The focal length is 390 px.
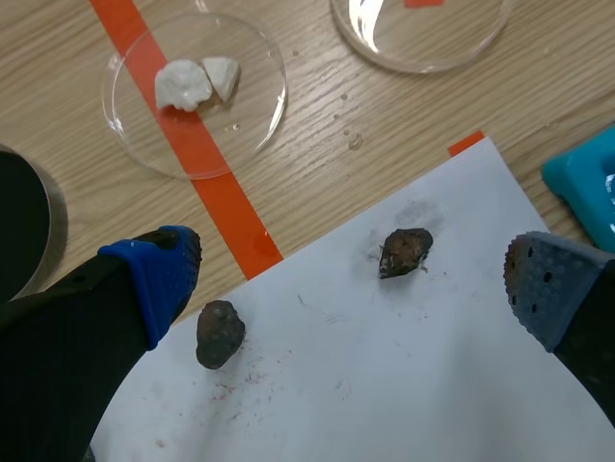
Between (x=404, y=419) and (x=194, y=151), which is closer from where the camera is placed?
(x=404, y=419)

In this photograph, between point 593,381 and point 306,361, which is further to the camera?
point 306,361

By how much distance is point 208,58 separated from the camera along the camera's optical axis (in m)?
0.203

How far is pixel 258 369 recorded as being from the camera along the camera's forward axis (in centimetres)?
17.9

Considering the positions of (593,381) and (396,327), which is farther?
(396,327)

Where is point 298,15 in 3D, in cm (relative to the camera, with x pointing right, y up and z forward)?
(-0.5, 11.2, 20.5)

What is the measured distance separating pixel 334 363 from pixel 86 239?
5.30 inches

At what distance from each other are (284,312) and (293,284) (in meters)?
0.014

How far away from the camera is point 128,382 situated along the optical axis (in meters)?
0.180

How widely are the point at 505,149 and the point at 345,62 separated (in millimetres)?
90

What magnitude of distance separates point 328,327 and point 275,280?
0.033m

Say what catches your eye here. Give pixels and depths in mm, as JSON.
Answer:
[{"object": "paper sheet", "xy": [385, 392], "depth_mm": 175}, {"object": "dish", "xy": [248, 116], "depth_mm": 198}]

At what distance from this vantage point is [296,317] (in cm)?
18.2

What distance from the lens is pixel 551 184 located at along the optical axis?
7.23 inches

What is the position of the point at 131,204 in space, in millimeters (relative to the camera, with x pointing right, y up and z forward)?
(-87, 13, 194)

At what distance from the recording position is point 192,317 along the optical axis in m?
0.183

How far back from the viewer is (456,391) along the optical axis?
0.174 metres

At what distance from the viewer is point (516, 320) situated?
17.7cm
